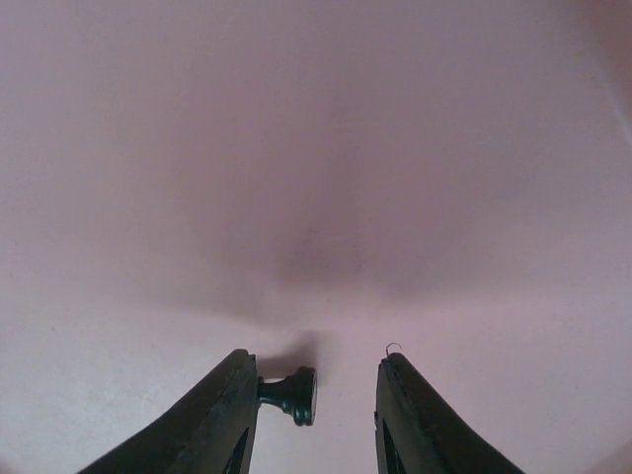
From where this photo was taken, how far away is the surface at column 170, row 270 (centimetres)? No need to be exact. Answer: 10
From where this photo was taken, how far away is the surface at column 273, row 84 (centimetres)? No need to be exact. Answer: 10
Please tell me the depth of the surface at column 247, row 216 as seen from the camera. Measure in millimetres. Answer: 103
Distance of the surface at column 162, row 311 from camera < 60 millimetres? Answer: nope
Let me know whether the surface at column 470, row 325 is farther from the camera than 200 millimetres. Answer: nope
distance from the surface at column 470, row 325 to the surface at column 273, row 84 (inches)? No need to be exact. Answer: 4
